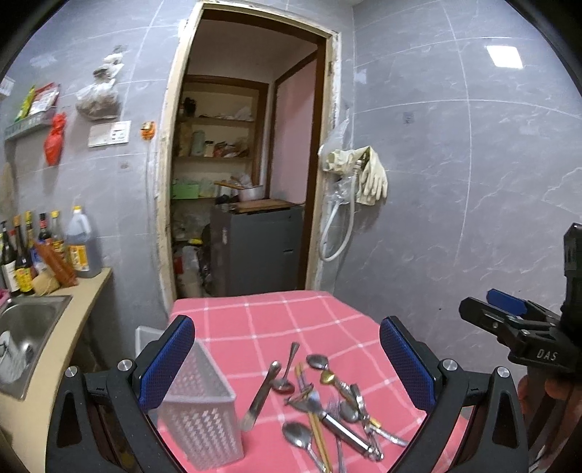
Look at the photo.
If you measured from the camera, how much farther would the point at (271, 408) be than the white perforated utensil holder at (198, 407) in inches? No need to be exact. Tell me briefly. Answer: 6 in farther.
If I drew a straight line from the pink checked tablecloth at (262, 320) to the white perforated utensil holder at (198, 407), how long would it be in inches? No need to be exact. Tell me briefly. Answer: Around 15 in.
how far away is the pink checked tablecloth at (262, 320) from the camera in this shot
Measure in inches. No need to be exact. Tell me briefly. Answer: Depth: 20 in.
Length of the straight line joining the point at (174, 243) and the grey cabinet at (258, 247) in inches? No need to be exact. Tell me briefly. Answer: 38 in or so.
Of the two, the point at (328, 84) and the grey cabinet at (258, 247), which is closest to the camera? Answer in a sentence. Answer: The point at (328, 84) is nearer the lens.
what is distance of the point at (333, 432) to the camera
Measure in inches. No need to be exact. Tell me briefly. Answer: About 10 in.
